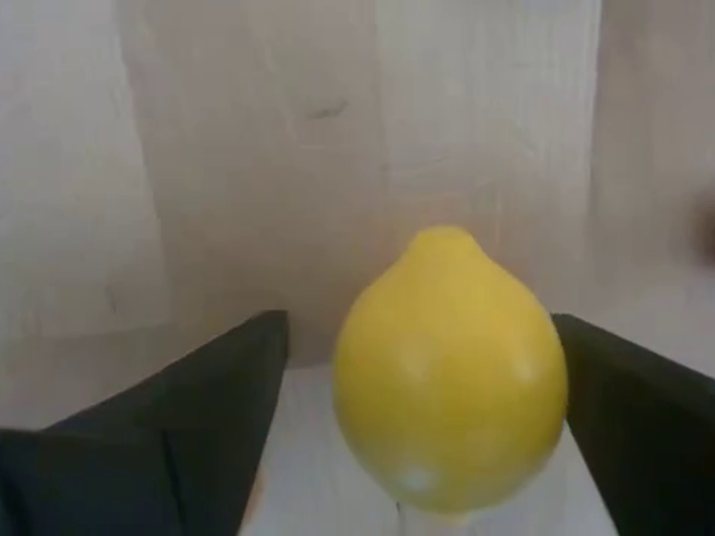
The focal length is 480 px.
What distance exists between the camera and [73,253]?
0.092 meters

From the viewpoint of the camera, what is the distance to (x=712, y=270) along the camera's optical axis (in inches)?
4.32

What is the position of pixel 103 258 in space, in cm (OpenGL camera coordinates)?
(-4.8, 0.2, -9.3)

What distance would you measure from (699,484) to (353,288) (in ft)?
0.213

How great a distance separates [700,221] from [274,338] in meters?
0.097

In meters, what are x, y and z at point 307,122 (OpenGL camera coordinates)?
(-0.009, 0.027, -0.090)

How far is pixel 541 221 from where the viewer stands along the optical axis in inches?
3.97

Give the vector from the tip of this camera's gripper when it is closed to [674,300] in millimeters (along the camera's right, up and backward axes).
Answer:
(60, 11, -2)

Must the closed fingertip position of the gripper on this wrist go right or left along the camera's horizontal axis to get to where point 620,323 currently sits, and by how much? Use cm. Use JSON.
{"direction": "right", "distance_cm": 4.8}

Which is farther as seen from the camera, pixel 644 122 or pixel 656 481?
pixel 644 122

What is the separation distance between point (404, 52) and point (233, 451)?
2.98 inches

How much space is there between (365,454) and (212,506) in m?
0.027

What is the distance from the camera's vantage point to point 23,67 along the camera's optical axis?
0.268 feet

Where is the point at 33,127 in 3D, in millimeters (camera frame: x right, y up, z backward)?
(-56, 24, -85)

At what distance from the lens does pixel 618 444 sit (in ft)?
0.264

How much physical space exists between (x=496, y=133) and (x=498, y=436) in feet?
0.185

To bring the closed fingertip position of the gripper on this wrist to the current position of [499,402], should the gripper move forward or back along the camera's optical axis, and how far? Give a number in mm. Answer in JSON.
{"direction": "back", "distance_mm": 32}

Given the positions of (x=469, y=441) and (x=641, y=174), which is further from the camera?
(x=641, y=174)

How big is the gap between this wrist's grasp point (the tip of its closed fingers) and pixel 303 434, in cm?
3.2

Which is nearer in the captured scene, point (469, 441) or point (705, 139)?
point (469, 441)

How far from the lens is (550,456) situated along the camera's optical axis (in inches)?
3.34

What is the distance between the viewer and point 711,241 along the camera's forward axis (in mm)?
107

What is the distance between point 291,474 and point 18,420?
58mm

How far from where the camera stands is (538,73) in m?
0.092

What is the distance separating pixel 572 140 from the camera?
0.097 meters
